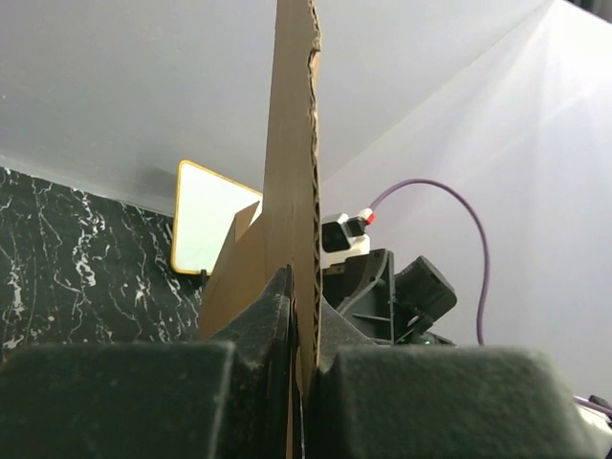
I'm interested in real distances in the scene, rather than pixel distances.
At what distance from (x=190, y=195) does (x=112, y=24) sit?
0.984 feet

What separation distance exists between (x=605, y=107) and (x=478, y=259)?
39.1 centimetres

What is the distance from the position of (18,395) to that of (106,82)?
640 millimetres

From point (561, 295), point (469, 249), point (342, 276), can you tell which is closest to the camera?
point (342, 276)

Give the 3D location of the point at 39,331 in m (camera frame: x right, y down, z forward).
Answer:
(-0.304, 0.116, 0.434)

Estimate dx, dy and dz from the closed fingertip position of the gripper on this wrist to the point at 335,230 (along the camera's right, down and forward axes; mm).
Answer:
(45, -20, 303)

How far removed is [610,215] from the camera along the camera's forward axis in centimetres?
70.7

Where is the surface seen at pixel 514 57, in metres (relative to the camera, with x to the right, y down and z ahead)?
(0.502, -0.405, 0.860)

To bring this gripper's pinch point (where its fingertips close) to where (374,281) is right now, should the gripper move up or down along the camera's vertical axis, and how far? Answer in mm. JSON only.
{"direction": "down", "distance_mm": 31}

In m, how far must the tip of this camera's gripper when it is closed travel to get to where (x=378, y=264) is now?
0.26

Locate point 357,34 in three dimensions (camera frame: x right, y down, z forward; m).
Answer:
(0.112, -0.381, 0.719)

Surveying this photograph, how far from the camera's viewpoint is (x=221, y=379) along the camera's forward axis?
34mm

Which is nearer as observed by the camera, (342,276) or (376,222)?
(342,276)

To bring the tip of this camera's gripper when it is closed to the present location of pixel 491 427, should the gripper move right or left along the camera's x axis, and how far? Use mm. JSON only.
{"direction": "right", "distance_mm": 17}

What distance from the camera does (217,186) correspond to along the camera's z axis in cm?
78.0

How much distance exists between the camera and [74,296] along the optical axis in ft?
1.64

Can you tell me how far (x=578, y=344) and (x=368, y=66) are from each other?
68.8 centimetres

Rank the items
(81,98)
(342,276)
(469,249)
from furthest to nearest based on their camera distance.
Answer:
(469,249)
(81,98)
(342,276)

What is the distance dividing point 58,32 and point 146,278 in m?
0.38

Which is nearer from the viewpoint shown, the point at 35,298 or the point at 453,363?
the point at 453,363

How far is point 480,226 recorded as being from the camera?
82.4 centimetres

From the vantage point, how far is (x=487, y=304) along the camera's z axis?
31.36 inches

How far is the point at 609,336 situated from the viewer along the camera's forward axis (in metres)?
0.68

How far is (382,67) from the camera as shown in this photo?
813 mm

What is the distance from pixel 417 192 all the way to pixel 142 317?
680 mm

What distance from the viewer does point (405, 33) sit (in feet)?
2.50
